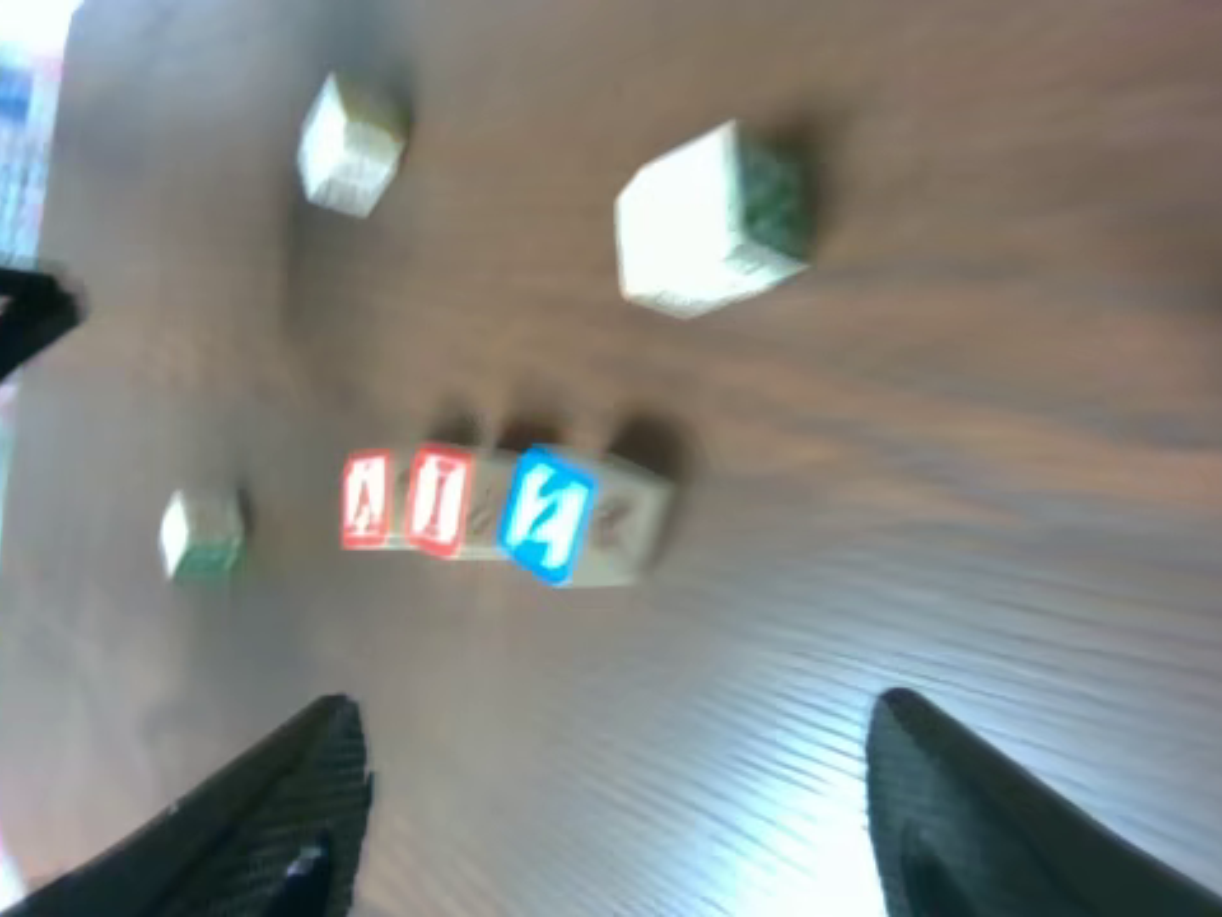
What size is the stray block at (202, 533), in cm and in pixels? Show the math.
Actual span ≈ 4.0 cm
Endpoints: (202, 495), (202, 574)
Span in pixels = 574 - 495 = 79 px
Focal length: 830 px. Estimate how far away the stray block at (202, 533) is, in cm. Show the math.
Distance from the camera = focal length · actual span / span in pixels = 830 · 4.0 / 79 = 42.0 cm
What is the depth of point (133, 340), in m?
0.58
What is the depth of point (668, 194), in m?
0.20
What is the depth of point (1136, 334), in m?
0.16
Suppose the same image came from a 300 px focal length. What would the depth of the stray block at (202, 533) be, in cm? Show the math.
Distance from the camera = focal length · actual span / span in pixels = 300 · 4.0 / 79 = 15.2 cm
